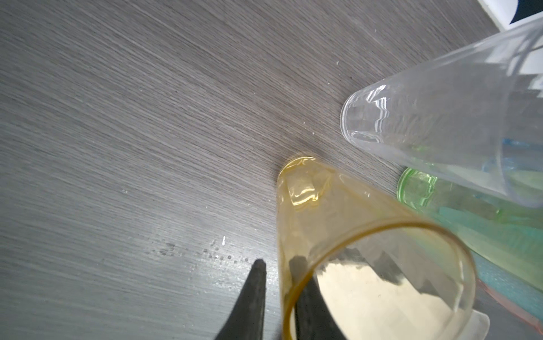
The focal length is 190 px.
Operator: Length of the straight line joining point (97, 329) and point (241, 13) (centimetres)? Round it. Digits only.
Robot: 31
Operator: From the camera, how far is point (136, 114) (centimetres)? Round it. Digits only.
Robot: 16
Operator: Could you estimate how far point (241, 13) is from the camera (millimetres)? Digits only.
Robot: 167
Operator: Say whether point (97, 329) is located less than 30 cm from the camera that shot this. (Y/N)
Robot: Y
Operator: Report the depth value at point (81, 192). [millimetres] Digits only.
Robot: 161
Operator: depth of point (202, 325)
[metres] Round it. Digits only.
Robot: 0.21
